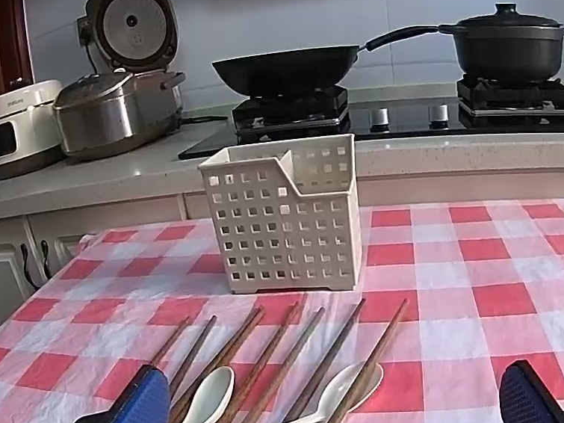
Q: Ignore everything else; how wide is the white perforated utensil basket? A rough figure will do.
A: Just about 0.15 m.
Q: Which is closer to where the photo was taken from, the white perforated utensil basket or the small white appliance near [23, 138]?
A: That would be the white perforated utensil basket.
